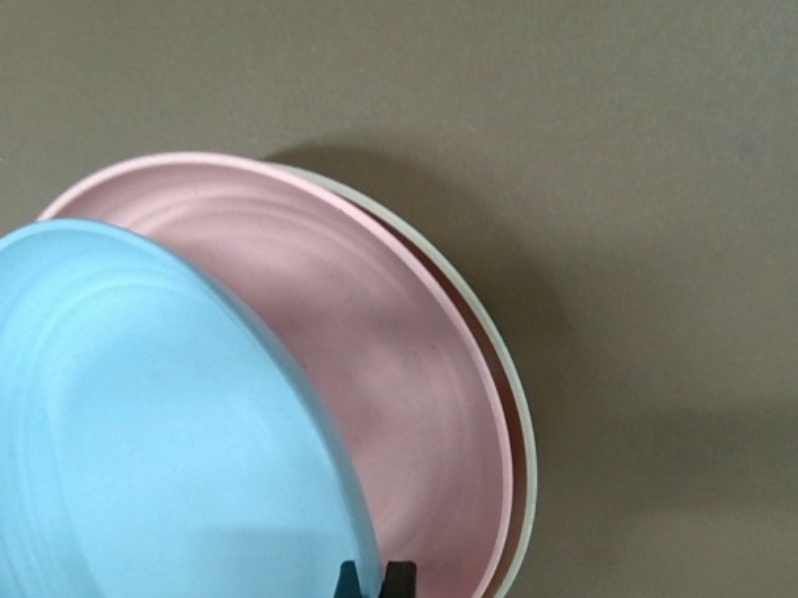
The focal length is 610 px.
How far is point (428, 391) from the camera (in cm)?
20.7
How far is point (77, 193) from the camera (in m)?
0.216
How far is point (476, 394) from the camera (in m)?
0.200
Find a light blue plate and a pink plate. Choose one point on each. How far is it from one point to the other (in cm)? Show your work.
Light blue plate: pixel (151, 496), depth: about 21.0 cm
Pink plate: pixel (385, 341), depth: about 20.9 cm
Gap across the image: about 9.8 cm
Depth gap = 21.0 - 20.9 = 0.1 cm
Straight-line distance = sqrt(gap across the image^2 + depth gap^2) = sqrt(9.8^2 + 0.1^2) = 9.8 cm
